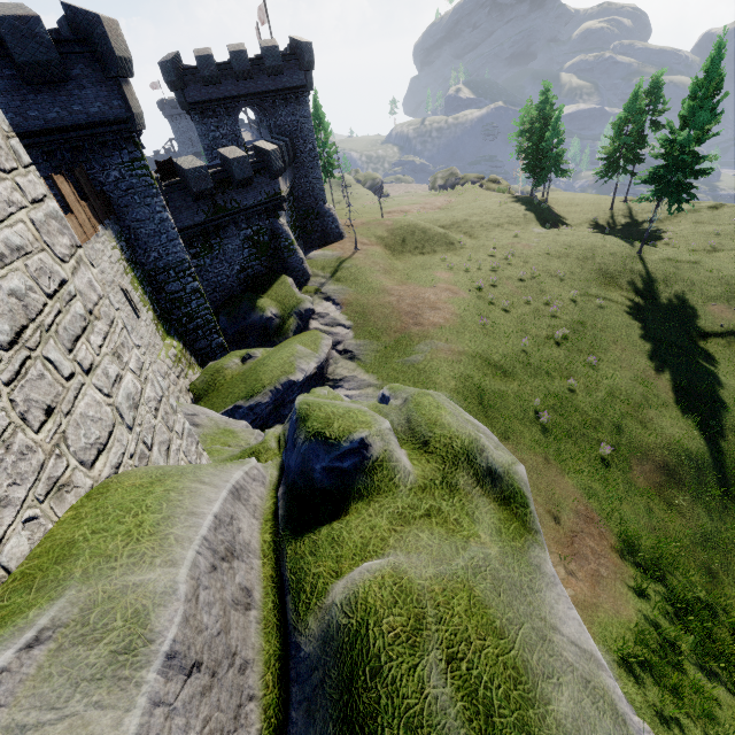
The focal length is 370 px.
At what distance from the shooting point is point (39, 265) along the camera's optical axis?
144 inches

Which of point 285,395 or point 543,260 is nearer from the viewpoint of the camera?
point 285,395

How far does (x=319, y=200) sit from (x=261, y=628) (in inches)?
1521

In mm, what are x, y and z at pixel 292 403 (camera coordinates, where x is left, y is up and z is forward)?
(3841, -1847, 18766)

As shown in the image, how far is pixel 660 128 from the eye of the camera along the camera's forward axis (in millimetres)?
42844

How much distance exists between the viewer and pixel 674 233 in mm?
39344

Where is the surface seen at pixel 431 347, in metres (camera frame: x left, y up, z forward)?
(-3.76, 1.19, 21.70)

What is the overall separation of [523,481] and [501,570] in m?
1.66

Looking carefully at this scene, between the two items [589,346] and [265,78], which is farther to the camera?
[265,78]

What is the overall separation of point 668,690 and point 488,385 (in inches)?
497

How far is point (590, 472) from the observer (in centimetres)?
1803

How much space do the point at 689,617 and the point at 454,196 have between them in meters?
61.5

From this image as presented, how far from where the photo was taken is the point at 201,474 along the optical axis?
13.9ft

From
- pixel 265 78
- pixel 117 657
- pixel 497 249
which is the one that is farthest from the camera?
pixel 497 249

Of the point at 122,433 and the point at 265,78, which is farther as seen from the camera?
the point at 265,78

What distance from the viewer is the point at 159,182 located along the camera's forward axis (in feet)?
68.7

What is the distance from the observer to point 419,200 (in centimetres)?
6619

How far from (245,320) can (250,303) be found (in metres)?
1.33

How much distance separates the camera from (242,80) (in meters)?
29.6

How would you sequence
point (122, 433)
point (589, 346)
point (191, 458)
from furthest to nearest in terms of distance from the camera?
point (589, 346) > point (191, 458) > point (122, 433)

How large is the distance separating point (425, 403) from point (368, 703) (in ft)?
13.7

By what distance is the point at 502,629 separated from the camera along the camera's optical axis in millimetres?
2920

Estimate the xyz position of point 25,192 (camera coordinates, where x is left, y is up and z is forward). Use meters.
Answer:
(3.51, 1.80, 3.78)
